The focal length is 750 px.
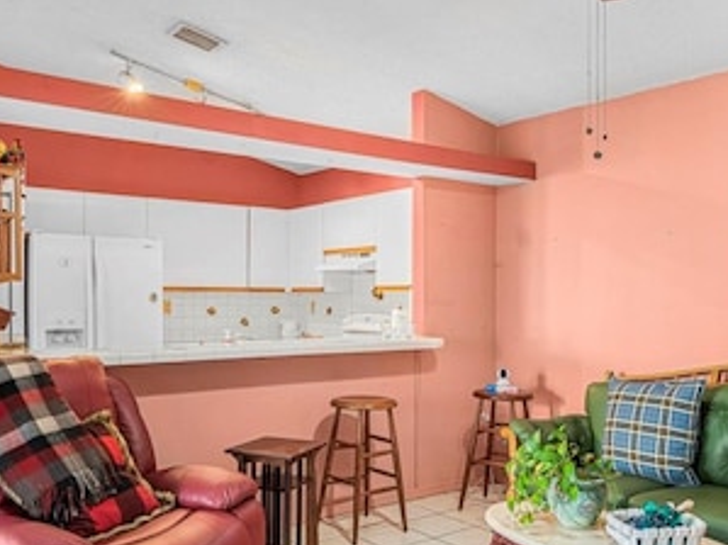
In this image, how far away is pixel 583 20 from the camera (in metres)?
3.75

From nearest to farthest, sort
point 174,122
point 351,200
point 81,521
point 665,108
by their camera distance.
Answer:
point 81,521 < point 174,122 < point 665,108 < point 351,200

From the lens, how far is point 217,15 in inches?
159

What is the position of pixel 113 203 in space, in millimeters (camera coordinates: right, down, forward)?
(-1975, -549, 6098)

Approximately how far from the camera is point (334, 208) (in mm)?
6496

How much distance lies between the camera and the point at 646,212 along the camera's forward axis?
441 centimetres

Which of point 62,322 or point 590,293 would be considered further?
point 62,322

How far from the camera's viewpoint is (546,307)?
4999 millimetres

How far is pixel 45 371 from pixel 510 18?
8.91 feet

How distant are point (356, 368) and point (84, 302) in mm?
2281

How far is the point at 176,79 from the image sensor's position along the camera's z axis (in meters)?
5.25

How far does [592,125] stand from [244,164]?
3.58m

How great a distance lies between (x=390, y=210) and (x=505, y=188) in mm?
950

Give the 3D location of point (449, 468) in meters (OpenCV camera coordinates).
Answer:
(0.59, 1.33, 5.09)

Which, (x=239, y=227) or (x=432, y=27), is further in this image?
(x=239, y=227)

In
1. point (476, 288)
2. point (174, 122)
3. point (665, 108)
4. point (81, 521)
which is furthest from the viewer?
point (476, 288)

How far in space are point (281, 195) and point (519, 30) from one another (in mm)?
4004

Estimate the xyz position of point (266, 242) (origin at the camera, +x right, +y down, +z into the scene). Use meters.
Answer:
(-0.89, -0.28, 7.06)

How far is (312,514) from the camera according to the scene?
363cm

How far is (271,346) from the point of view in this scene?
4.24 m

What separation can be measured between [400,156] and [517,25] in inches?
40.9

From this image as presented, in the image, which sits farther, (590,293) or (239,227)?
(239,227)

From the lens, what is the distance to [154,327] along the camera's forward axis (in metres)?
6.03
